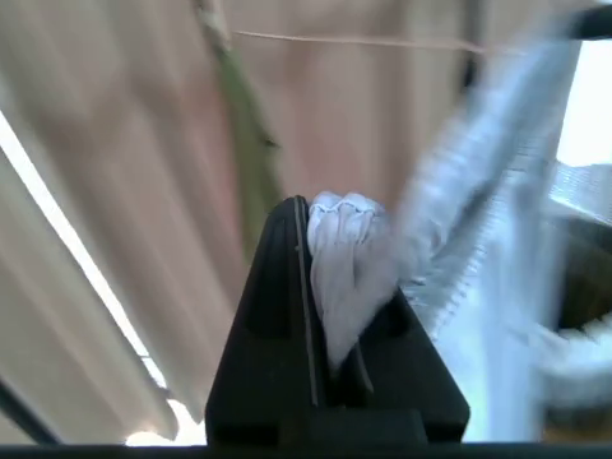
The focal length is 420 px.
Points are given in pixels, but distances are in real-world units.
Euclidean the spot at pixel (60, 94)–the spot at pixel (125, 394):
24.1 in.
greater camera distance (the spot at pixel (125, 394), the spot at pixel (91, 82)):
The spot at pixel (125, 394).
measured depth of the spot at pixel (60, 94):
21.3 in.
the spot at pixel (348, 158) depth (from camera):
33.4 in.
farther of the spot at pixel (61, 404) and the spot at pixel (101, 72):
The spot at pixel (61, 404).
